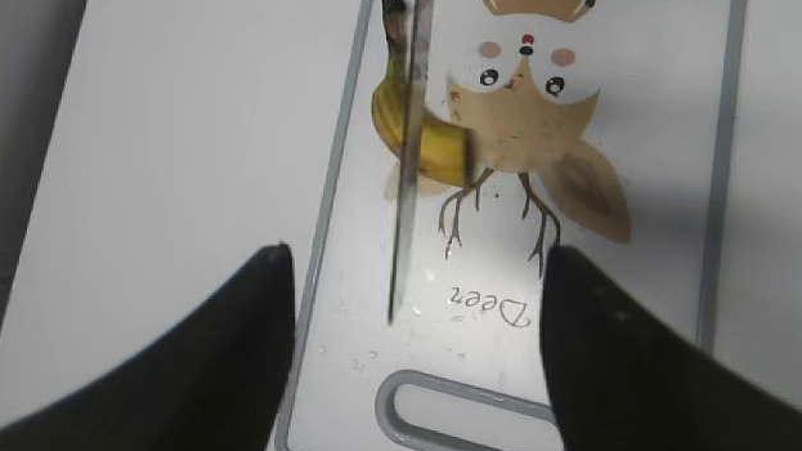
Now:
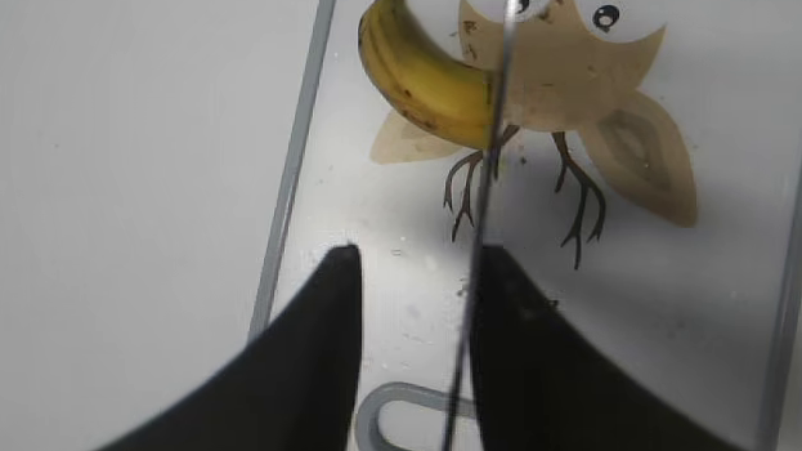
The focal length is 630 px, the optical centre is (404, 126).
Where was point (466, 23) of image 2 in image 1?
[452, 94]
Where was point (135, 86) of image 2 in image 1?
[214, 149]
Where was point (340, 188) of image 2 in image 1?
[361, 220]
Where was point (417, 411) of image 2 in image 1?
[426, 393]
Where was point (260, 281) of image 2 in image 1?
[304, 293]
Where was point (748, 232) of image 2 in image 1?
[671, 246]
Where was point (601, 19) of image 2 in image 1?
[552, 87]
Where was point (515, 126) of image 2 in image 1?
[490, 170]
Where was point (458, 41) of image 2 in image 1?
[447, 107]
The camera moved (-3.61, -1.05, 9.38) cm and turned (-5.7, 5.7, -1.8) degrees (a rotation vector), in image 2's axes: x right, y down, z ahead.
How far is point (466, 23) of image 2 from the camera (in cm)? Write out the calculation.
Match in image 1: (452, 94)
Lens distortion: small
Corrected for the turn = (452, 94) rotated by (5.7, -5.7, 1.8) degrees = (391, 31)
Disparity in x = 391 - 466 = -75 px
Pixels from centre = 391 - 404 = -13 px
Depth = (focal length * move right - pixels from centre * move ahead) / disparity = (630 * (-3.61) - (-13) * 9.38) / (-75) = (-2274.3 - (-121.94)) / (-75) = -2152.36 / (-75) = 28.7 cm
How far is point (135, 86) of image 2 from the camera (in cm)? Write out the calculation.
Match in image 1: (214, 149)
Lens distortion: small
Corrected for the turn = (214, 149) rotated by (5.7, -5.7, 1.8) degrees = (143, 79)
Disparity in x = 143 - 135 = 8 px, too small to triangulate
Depth by eye ~ 30.8 cm
